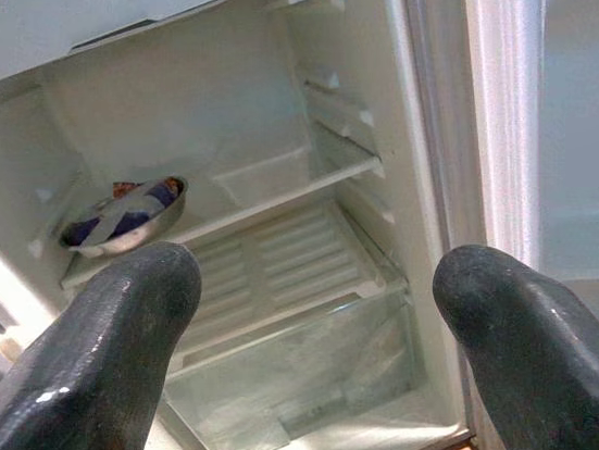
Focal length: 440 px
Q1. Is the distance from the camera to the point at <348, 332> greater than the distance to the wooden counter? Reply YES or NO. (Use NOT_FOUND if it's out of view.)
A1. NOT_FOUND

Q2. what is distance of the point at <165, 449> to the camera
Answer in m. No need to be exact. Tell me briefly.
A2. I'd say 0.57 m.

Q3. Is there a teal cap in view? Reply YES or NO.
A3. NO

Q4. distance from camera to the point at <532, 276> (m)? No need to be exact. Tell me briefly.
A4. I'd estimate 0.08 m.

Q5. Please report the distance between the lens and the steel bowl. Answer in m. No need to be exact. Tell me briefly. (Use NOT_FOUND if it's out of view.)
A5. Somewhere near 0.49 m.

